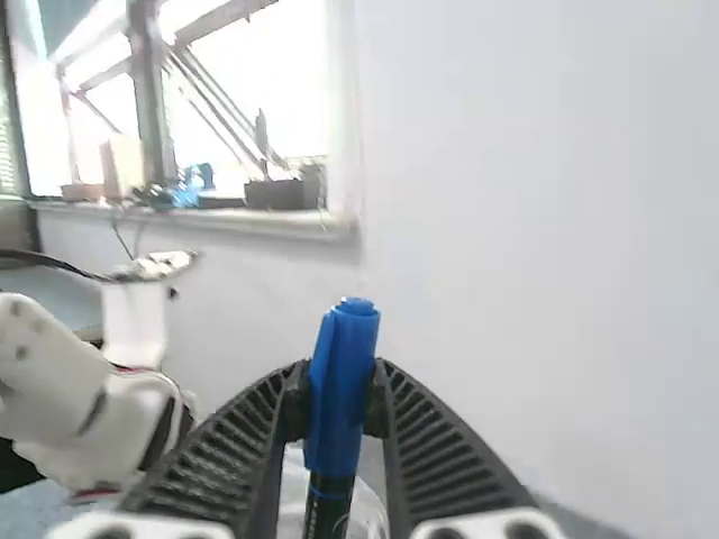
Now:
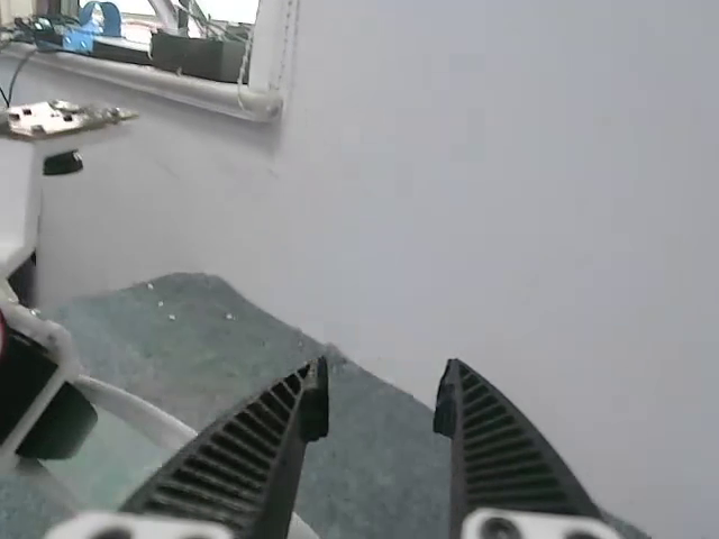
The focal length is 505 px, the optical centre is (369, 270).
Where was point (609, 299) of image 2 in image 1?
[694, 348]
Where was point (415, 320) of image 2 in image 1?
[508, 396]
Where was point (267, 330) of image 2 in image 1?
hidden
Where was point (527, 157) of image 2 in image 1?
[582, 230]
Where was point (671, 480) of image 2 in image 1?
out of view
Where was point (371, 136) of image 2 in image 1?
[438, 234]
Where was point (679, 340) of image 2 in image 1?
out of view
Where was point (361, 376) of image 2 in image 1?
hidden
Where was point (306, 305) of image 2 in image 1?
hidden
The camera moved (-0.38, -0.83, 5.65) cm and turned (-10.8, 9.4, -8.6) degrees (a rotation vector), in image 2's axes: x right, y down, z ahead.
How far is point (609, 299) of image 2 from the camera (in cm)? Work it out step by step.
In image 1: (694, 348)
Lens distortion: small
With the camera's turn undone = (694, 348) rotated by (10.8, -9.4, 8.6) degrees = (576, 287)
Parallax in x = 576 - 609 = -33 px
Pixels from centre = 576 - 369 = 207 px
Depth = (focal length * move right - pixels from centre * move ahead) / parallax = (505 * (-0.38) - 207 * 5.65) / (-33) = (-191.9 - 1169.55) / (-33) = -1361.45 / (-33) = 41.3 cm
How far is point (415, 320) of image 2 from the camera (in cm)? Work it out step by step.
In image 1: (508, 396)
Lens distortion: small
With the camera's turn undone = (508, 396) rotated by (10.8, -9.4, 8.6) degrees = (407, 308)
Parallax in y = 308 - 320 = -12 px
Pixels from centre = 308 - 270 = 38 px
Depth = (focal length * move down - pixels from centre * move ahead) / parallax = (505 * (-0.83) - 38 * 5.65) / (-12) = (-419.15 - 214.7) / (-12) = -633.85 / (-12) = 52.8 cm
